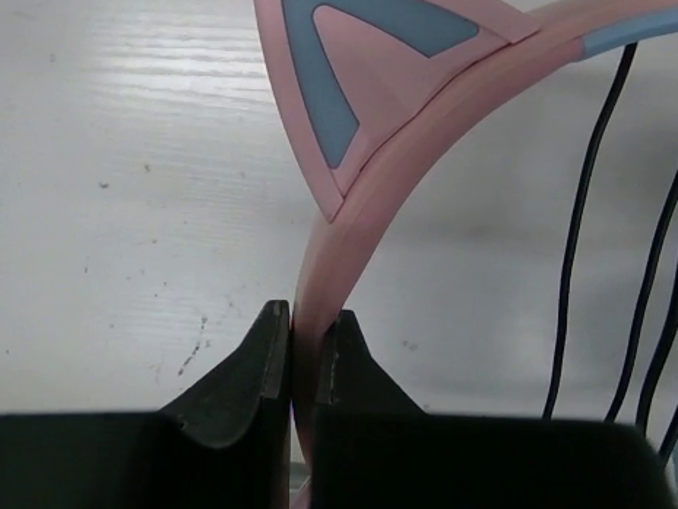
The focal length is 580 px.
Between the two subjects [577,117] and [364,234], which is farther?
[577,117]

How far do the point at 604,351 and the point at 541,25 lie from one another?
26.7 centimetres

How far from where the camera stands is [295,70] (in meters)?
0.106

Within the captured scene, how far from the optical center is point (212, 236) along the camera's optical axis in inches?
12.27

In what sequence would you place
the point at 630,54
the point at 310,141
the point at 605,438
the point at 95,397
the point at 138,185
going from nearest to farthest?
the point at 605,438, the point at 310,141, the point at 630,54, the point at 138,185, the point at 95,397

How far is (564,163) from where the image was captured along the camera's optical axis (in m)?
0.297

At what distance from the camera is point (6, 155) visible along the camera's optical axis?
0.991ft

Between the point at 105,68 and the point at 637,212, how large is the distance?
0.941ft

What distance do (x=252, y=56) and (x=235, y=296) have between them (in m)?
0.128

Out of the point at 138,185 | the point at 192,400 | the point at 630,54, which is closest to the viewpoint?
the point at 192,400

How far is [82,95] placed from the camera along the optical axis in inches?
11.54

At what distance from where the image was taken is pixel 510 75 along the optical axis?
102 millimetres

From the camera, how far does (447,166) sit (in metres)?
0.299

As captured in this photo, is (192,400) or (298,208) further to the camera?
(298,208)

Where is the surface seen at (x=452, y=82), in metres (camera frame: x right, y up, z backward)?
(0.021, 0.032, -0.106)

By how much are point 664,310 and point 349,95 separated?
0.282 meters

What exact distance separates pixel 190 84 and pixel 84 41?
0.057 metres

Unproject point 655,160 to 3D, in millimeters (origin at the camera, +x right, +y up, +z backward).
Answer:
(164, 49, -296)

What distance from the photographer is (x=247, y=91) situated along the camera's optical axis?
0.291m

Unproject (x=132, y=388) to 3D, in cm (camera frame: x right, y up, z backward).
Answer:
(-12.2, -7.9, -33.7)

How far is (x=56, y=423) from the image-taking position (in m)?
0.034

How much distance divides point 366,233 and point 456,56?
0.037m
